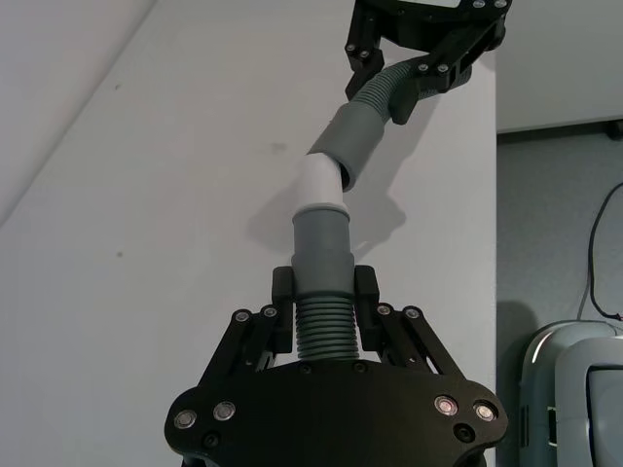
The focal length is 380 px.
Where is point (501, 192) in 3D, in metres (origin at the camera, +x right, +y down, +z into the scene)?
(0.519, -0.117, 1.033)

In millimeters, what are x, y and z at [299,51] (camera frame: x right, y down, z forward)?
(-14, -234, 485)

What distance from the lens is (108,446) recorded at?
0.26m

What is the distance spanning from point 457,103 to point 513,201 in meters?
0.77

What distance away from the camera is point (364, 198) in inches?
13.08

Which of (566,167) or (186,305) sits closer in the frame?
(186,305)

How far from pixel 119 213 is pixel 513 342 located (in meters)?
0.81

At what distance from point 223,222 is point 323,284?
0.742ft

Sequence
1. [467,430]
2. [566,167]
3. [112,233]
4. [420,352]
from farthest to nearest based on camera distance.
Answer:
[566,167] → [112,233] → [420,352] → [467,430]

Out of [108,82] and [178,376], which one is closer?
[178,376]

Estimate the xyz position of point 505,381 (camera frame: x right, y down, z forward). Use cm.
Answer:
(40.5, 30.5, 78.8)

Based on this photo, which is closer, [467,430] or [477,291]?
[467,430]

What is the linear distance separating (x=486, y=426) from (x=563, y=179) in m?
1.13

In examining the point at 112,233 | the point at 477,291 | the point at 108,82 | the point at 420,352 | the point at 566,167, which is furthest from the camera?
the point at 566,167

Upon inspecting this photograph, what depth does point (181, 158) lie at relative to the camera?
1.401 feet

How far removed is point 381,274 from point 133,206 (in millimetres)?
266

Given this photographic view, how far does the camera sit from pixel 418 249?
0.975ft

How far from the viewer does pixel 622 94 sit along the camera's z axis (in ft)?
3.10

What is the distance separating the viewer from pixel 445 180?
319 millimetres

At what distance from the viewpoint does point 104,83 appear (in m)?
0.53

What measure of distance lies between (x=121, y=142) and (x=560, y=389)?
745 mm

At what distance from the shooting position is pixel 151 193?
40.5 centimetres

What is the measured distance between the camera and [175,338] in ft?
1.00
